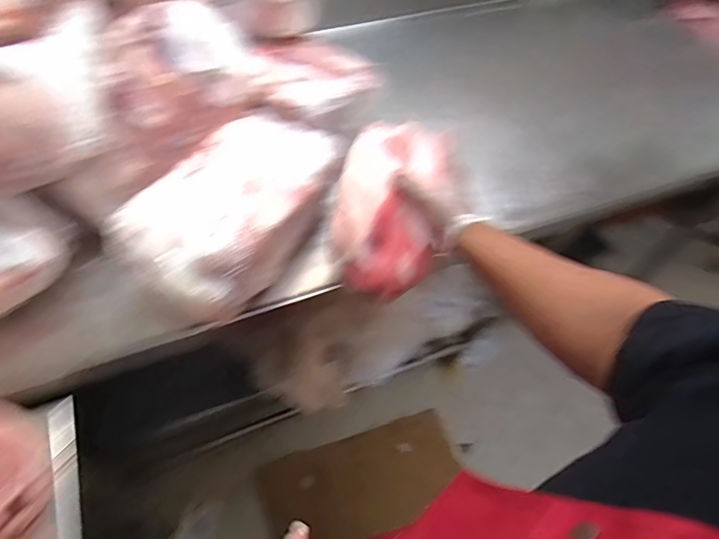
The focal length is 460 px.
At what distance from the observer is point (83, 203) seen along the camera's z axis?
0.616 metres

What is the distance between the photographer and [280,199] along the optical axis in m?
0.585

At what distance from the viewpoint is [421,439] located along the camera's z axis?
139.3 cm

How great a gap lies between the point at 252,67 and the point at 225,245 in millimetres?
346

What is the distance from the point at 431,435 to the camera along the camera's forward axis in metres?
1.404

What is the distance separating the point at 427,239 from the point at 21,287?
20.70 inches

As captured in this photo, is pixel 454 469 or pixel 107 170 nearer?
pixel 107 170

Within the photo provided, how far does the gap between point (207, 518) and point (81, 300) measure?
79.9 cm

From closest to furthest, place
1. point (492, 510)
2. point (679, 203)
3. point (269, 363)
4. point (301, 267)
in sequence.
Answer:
point (492, 510)
point (301, 267)
point (269, 363)
point (679, 203)

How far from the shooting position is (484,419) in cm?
154.2

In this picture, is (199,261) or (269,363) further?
(269,363)

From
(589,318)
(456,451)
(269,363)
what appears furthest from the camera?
(456,451)

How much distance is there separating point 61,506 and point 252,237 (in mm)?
379

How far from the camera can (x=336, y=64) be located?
848 mm

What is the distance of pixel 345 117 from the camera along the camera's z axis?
0.747m

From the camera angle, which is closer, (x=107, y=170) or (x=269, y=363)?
(x=107, y=170)

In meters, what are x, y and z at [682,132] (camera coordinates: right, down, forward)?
(0.712, -0.304, 1.086)

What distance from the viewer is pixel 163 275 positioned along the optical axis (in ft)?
1.638

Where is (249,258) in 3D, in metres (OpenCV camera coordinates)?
(-0.133, -0.014, 0.538)

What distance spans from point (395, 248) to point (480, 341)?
39.93 inches

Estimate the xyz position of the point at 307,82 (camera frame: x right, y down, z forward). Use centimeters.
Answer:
(-8.7, -31.0, 75.0)

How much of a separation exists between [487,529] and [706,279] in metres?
2.331

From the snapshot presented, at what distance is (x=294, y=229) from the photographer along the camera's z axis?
668mm
